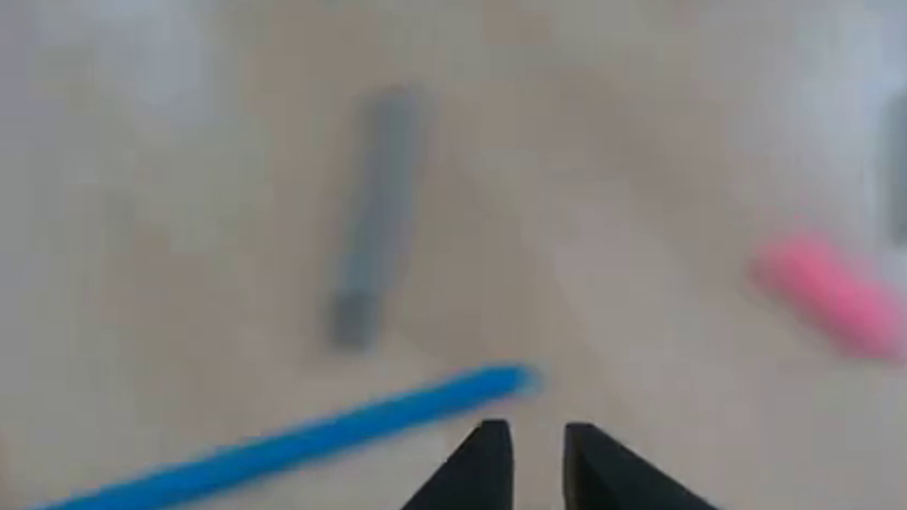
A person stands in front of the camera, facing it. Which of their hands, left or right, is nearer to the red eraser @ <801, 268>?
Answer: left
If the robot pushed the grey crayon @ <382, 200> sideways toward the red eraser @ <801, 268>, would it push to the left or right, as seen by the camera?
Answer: right
